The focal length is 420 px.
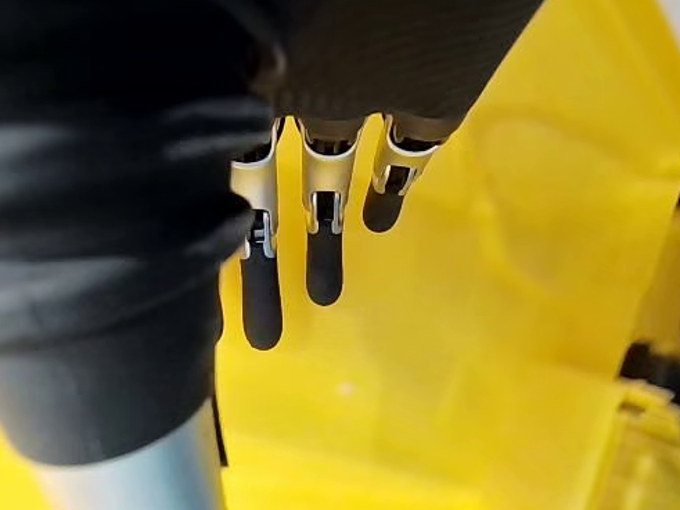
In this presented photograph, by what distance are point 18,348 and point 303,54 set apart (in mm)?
54

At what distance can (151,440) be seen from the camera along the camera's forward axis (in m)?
0.058

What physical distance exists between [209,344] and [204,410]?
0.038ft

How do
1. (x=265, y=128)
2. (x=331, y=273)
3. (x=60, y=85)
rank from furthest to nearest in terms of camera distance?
(x=331, y=273)
(x=265, y=128)
(x=60, y=85)

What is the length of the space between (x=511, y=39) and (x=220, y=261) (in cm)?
6.2

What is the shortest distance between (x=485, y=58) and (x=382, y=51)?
22mm

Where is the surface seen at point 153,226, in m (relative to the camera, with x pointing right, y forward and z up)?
(-0.023, 0.049, 0.004)

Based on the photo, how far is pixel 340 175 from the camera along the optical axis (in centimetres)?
13.8

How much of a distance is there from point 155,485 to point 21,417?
21mm

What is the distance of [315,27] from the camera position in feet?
0.180

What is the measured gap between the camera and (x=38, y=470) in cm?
5.3

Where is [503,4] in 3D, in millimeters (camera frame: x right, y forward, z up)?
(24, 66, 37)

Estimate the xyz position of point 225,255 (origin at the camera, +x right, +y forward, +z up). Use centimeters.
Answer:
(-1.7, 5.9, 0.0)

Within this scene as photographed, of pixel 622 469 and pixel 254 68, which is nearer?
pixel 254 68

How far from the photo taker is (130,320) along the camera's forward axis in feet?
0.167

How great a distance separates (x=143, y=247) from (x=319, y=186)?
94mm

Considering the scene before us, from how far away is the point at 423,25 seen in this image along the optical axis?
0.203ft

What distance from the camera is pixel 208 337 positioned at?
0.062m

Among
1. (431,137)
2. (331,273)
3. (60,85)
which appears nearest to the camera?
(60,85)

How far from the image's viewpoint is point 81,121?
40mm

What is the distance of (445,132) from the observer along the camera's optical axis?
109mm

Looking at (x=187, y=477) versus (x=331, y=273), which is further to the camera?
(x=331, y=273)
